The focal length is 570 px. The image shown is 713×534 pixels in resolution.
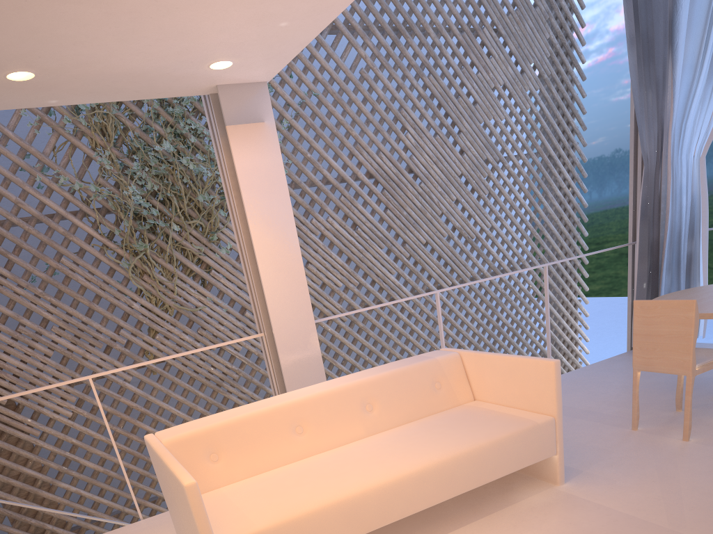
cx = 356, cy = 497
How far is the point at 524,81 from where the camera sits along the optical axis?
162 inches

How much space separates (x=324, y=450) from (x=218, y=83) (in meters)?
1.05

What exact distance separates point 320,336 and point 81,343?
142cm

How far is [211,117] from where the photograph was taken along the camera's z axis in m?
1.69

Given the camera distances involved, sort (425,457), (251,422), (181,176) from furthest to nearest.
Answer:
(181,176)
(251,422)
(425,457)

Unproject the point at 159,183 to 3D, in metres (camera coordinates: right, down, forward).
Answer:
(-1.01, -1.62, 2.95)

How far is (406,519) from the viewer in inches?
61.6

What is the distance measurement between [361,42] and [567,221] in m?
2.17

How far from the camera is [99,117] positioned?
274cm

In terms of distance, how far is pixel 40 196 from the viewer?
8.82 ft

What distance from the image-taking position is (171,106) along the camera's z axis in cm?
292

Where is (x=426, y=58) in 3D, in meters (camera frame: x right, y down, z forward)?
(0.45, -2.80, 3.65)

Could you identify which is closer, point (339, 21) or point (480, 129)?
point (339, 21)

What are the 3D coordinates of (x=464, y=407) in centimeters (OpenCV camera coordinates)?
(32, -27, 171)

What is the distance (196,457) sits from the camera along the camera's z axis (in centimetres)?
145

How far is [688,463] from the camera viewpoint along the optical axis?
5.17 feet

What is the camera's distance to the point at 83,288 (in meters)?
2.93

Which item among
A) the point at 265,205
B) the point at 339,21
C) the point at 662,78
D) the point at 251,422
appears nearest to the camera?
the point at 251,422

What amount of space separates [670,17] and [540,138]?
2.29 metres

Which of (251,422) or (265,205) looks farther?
(265,205)

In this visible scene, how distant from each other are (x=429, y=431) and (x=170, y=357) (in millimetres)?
873

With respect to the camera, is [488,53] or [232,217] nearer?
[232,217]

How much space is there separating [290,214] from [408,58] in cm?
266
